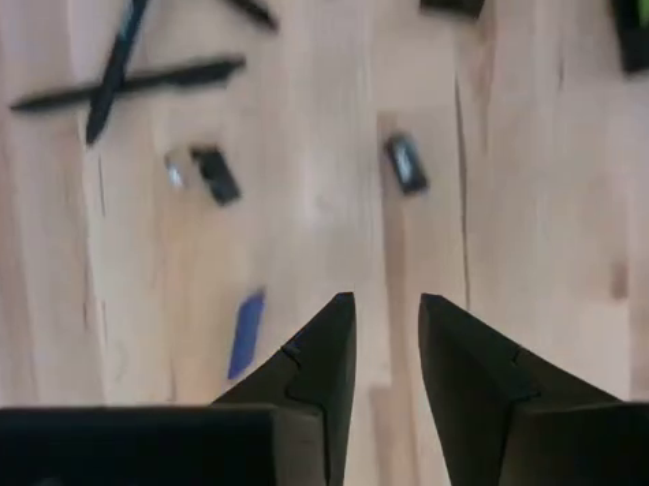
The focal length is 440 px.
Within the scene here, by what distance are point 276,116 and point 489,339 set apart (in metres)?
0.203

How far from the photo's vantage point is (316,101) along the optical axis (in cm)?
24.7

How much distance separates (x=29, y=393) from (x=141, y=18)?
239 millimetres

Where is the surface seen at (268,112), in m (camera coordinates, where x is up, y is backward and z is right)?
(0.074, -0.252, -0.031)

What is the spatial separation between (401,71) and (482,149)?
2.43 inches

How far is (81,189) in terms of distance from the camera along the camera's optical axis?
27.3 centimetres

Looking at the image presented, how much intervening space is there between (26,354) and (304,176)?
8.20 inches

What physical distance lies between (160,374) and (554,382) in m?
0.257

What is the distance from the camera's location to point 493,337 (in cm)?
7.9

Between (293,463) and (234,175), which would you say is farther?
(234,175)

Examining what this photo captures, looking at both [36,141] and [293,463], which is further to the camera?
[36,141]

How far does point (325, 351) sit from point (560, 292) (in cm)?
20.7

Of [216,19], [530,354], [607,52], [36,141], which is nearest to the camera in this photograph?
[530,354]

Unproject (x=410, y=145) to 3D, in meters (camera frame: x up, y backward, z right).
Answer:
(0.054, -0.241, 0.048)

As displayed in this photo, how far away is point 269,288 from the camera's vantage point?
0.260m

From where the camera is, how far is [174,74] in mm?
255

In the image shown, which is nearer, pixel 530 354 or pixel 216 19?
pixel 530 354

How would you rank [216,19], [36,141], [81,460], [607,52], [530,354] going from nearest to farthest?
[81,460] < [530,354] < [607,52] < [216,19] < [36,141]

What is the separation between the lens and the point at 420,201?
24.2 centimetres

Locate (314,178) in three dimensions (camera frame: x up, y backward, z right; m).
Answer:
(0.037, -0.251, -0.005)

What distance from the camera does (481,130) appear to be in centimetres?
23.4

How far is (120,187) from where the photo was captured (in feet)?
0.883

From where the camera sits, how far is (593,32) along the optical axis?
0.725 ft
